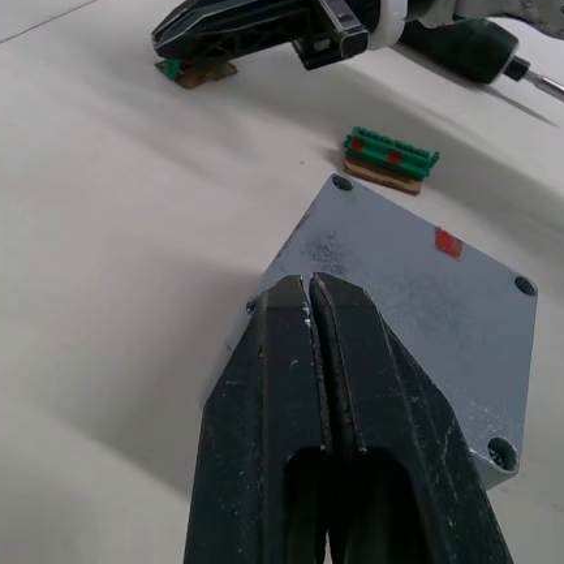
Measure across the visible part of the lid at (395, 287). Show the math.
Physical span ≈ 7.9 cm
Edges: (306, 212), (527, 399)
Span in the image = sqrt((527 - 306)^2 + (399 - 212)^2) = 289 px
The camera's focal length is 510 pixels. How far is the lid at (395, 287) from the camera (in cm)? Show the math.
Depth = focal length * physical span / span in the image = 510 * 7.9 / 289 = 13.9 cm
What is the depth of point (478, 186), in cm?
29.1
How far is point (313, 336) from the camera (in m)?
0.073
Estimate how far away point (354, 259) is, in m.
0.147
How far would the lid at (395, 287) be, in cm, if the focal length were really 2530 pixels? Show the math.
Depth = focal length * physical span / span in the image = 2530 * 7.9 / 289 = 69.2 cm
